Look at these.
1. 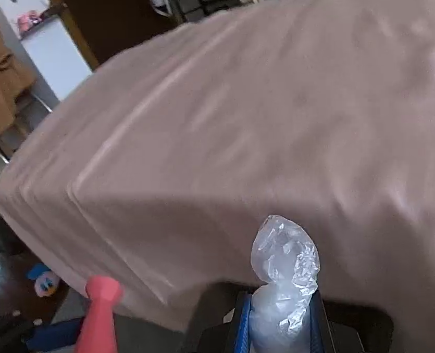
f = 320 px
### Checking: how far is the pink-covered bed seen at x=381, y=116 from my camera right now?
The image puts the pink-covered bed seen at x=381, y=116 at a depth of 167 mm.

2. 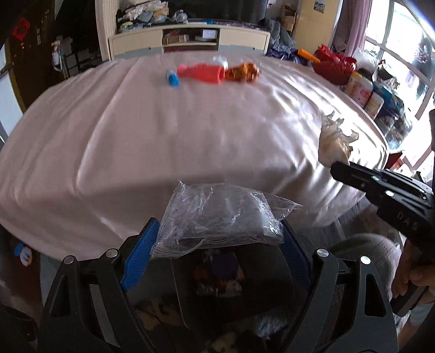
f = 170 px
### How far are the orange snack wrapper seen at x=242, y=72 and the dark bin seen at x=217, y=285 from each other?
Going straight from the orange snack wrapper seen at x=242, y=72 to the dark bin seen at x=217, y=285 covers 501 mm.

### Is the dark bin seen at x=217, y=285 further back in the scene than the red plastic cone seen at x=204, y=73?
yes

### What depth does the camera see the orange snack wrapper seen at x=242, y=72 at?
Relative to the camera, the orange snack wrapper seen at x=242, y=72 sits at a depth of 272 mm.

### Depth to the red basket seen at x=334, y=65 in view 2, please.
The red basket seen at x=334, y=65 in view 2 has a depth from the camera of 383 mm.

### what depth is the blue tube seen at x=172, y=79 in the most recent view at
The range from the camera to the blue tube seen at x=172, y=79 in the most recent view is 257 mm.

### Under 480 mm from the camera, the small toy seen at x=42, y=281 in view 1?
no

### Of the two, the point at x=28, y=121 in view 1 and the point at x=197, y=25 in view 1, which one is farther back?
Of the two, the point at x=28, y=121 in view 1 and the point at x=197, y=25 in view 1, the farther is the point at x=28, y=121 in view 1.

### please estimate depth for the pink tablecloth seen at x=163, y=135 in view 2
The z-distance from the camera to the pink tablecloth seen at x=163, y=135 in view 2 is 178 mm.

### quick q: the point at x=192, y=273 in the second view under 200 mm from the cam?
no

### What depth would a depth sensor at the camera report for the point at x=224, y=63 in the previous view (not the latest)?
The point at x=224, y=63 in the previous view (not the latest) has a depth from the camera of 344 mm.

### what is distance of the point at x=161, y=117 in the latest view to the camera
In camera coordinates, the point at x=161, y=117 in the latest view has a depth of 199 mm.

